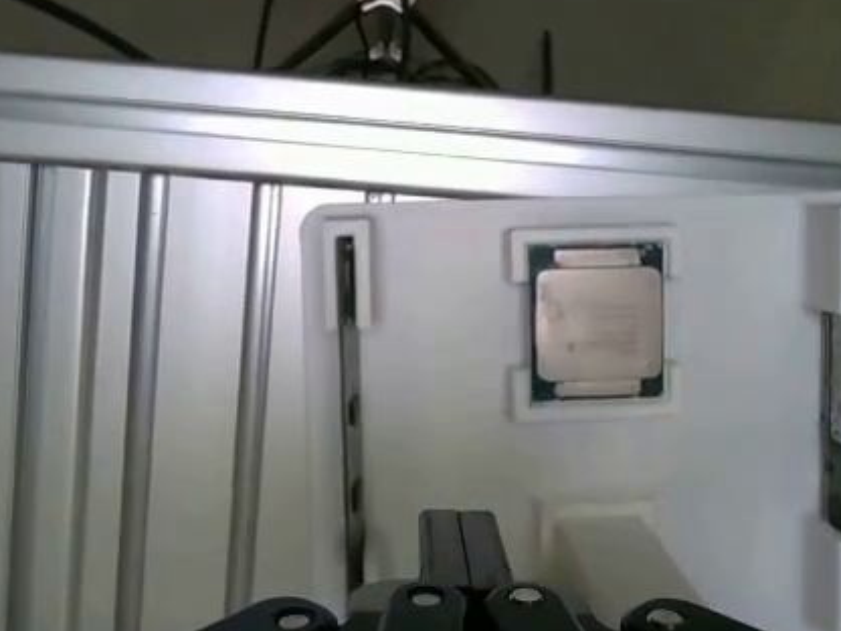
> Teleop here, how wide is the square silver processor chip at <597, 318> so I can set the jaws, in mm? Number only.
42
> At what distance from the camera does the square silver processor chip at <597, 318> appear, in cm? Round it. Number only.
26
